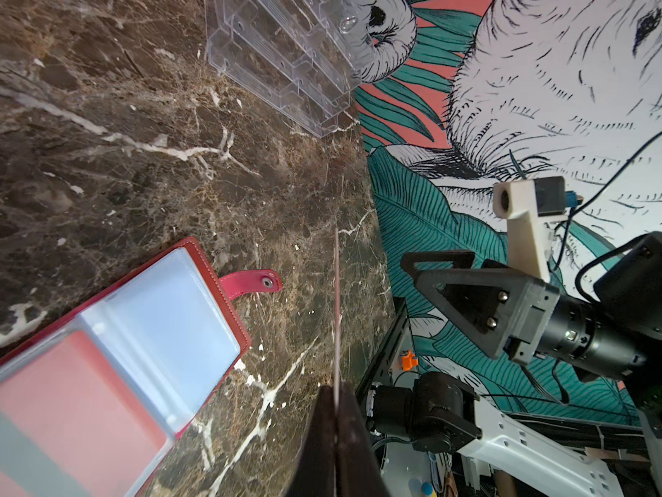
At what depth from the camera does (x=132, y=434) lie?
0.536ft

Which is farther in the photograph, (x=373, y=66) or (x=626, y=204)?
(x=373, y=66)

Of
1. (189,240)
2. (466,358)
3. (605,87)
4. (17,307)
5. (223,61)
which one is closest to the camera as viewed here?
(17,307)

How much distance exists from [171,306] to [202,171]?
0.106 metres

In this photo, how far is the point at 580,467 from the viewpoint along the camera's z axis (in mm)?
364

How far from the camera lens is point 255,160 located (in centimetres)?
29.0

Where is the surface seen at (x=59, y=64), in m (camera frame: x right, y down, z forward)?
(-0.155, -0.098, 0.157)

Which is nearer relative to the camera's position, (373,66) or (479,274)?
(479,274)

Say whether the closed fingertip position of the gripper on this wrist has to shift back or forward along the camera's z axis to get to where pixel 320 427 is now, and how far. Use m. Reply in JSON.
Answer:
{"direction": "back", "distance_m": 0.021}

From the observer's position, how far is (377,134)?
0.655 meters

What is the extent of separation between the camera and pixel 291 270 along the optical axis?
1.068ft

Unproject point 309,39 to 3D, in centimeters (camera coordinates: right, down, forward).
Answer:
(-2.5, -22.2, 31.0)

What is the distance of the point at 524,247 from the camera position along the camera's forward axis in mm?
233

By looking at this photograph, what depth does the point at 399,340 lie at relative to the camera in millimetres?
641

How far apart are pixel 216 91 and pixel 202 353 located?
0.213 meters

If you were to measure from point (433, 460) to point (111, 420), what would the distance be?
805 mm

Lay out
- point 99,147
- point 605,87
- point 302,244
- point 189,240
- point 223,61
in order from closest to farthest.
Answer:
point 99,147 < point 189,240 < point 223,61 < point 302,244 < point 605,87

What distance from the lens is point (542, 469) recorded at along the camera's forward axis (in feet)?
1.161

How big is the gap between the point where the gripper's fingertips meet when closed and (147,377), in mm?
140

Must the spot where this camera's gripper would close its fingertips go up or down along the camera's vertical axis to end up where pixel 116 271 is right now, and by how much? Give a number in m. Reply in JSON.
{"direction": "up", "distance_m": 0.035}

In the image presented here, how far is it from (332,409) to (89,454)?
150mm

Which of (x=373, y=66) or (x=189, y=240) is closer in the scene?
(x=189, y=240)

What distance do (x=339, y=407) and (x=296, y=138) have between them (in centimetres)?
33.8

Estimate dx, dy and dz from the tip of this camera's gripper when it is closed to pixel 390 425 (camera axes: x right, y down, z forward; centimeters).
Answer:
(8.6, 19.2, 31.6)

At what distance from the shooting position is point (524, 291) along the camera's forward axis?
8.09 inches

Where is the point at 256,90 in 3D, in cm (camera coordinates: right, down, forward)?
(-8.1, -16.1, 29.8)

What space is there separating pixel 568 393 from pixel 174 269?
798 millimetres
